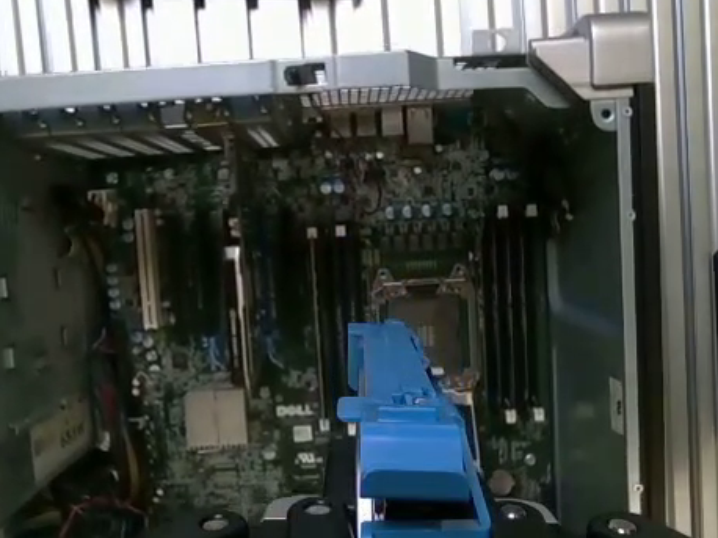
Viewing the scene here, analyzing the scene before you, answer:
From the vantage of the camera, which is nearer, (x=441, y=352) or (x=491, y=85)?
(x=491, y=85)

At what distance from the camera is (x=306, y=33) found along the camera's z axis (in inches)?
18.27

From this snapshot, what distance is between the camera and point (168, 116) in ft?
1.122

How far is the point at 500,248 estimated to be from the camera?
458 mm

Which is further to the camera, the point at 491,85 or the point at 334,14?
the point at 334,14

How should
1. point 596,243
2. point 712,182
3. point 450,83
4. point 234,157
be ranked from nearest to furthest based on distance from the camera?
1. point 450,83
2. point 596,243
3. point 234,157
4. point 712,182

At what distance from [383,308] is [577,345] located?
137 millimetres

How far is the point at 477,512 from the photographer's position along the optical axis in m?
0.111

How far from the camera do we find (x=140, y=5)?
461 mm

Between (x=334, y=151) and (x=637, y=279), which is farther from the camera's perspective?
(x=334, y=151)

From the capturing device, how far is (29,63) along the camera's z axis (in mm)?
460

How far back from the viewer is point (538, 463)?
47.5cm

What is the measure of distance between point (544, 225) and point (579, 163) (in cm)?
7.9

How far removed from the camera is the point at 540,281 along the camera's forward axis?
1.513 ft

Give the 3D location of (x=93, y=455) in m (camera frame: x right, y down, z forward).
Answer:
(-0.198, 0.139, 0.453)

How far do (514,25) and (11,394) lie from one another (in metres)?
0.418

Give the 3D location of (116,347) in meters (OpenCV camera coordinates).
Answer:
(-0.179, 0.058, 0.455)

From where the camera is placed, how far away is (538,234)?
45.7 cm

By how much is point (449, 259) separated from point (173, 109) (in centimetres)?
22.2

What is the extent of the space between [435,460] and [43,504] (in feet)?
1.300

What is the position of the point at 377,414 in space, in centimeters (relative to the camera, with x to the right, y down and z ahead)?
(0.4, 3.1, 13.0)

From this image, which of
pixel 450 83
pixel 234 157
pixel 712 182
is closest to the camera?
pixel 450 83

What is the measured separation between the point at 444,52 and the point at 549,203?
137mm
